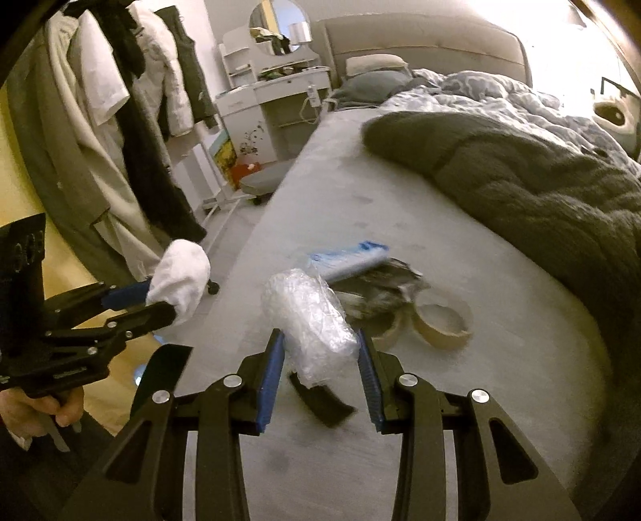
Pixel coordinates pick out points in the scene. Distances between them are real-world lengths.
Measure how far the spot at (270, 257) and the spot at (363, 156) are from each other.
Roughly 0.305 m.
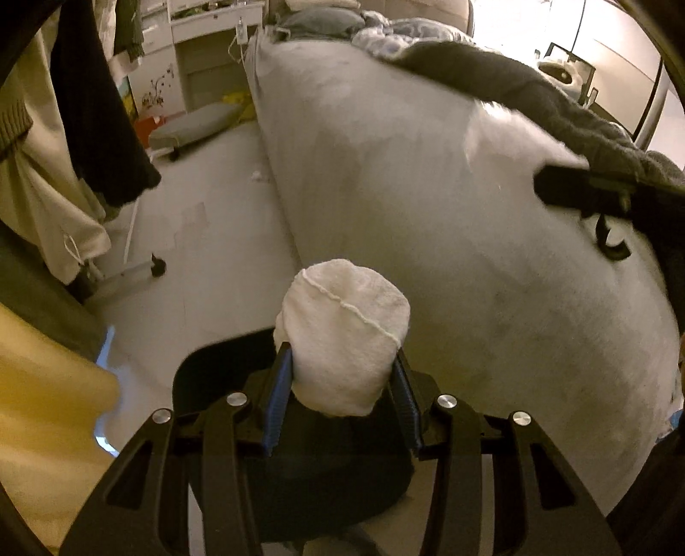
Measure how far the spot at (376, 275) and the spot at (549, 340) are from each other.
Roughly 0.109 m.
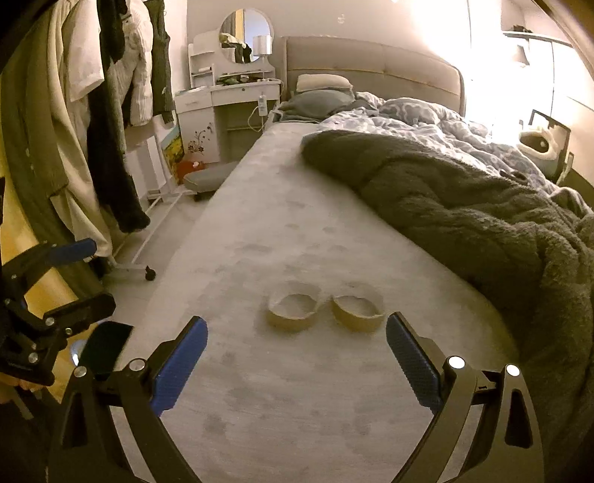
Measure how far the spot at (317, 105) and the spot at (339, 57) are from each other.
Roughly 0.687 m.
